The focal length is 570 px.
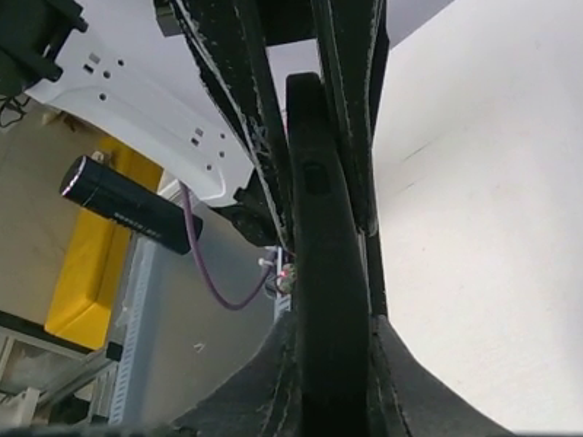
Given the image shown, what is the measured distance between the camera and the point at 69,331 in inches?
102.99

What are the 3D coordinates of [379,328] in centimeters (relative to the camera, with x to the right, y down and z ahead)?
(2.0, 2.5, 12.5)

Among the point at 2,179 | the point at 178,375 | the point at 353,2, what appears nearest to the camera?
the point at 353,2

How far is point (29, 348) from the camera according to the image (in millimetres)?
2783

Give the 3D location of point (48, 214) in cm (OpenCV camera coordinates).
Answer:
(-118.6, -1.2, 291.0)

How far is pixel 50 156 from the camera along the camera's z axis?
3.039 metres

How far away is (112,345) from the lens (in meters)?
0.945

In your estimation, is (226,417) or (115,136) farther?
(115,136)

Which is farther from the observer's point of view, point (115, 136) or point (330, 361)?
point (115, 136)

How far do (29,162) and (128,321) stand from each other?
2.271 m

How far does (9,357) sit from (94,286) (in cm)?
55.7

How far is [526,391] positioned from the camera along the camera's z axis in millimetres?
388

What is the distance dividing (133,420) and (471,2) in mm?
711

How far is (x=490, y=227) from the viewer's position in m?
0.487

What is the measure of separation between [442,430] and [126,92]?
484 mm

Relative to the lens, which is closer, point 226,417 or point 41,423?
point 226,417

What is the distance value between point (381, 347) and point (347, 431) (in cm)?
2.0

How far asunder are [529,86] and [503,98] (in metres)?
0.028

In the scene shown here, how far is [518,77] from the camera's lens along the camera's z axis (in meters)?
0.552

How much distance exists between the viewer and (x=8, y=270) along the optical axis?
2680mm

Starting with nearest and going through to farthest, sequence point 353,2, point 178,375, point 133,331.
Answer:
point 353,2 < point 178,375 < point 133,331

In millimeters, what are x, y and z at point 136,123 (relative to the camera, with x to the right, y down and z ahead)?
(-134, -82, 516)

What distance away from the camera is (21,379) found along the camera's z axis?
2833mm
